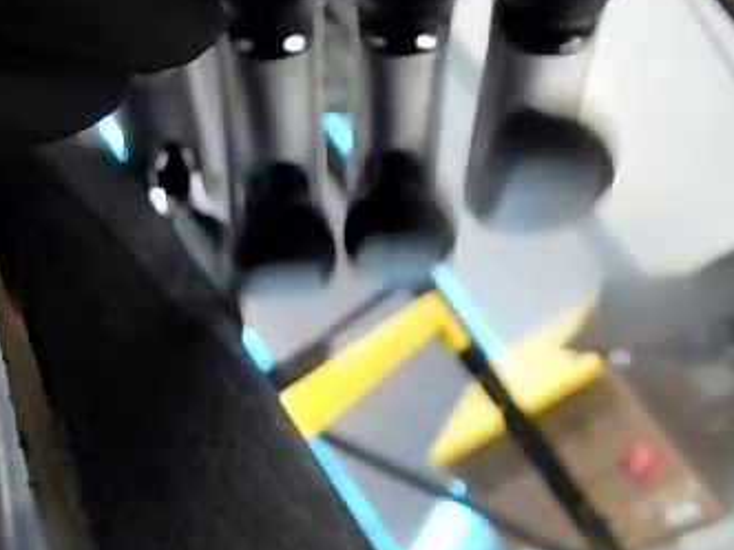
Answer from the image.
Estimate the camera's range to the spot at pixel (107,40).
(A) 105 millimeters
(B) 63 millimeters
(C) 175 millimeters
(B)
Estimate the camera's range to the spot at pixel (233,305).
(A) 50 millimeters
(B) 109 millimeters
(B)
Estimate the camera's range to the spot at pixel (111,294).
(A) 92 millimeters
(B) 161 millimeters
(A)
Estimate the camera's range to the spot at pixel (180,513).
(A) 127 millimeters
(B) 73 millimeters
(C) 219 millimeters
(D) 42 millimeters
(B)
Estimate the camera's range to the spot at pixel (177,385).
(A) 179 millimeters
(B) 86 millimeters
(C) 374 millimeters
(B)
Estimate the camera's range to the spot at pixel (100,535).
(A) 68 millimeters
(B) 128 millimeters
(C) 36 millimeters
(A)
